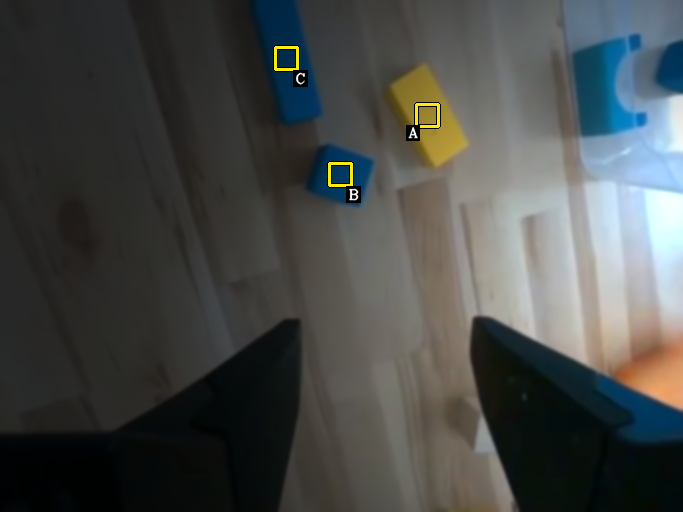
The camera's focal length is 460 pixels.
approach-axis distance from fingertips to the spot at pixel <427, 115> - 21.4 cm.
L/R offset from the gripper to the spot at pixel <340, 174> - Left 1.6 cm.
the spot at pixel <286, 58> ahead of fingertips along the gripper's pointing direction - 19.6 cm.
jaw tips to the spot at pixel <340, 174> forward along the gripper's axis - 18.0 cm.
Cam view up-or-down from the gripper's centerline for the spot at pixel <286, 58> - Up.
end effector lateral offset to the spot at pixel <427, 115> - Right 3.9 cm.
